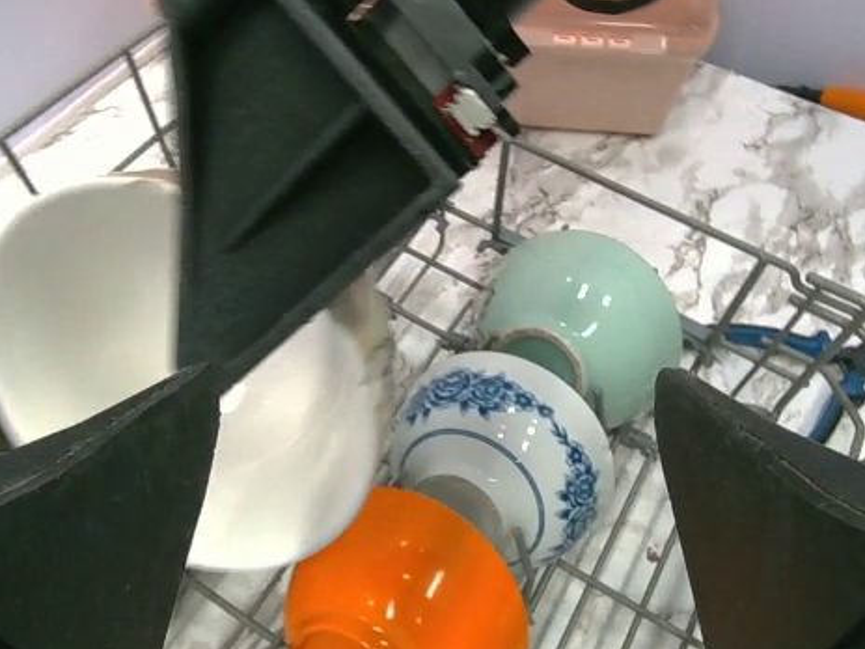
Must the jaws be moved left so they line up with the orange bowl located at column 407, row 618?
Yes.

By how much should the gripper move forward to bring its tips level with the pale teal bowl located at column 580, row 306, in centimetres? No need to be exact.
15 centimetres.

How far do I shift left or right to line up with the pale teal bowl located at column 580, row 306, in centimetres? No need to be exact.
6 centimetres right.

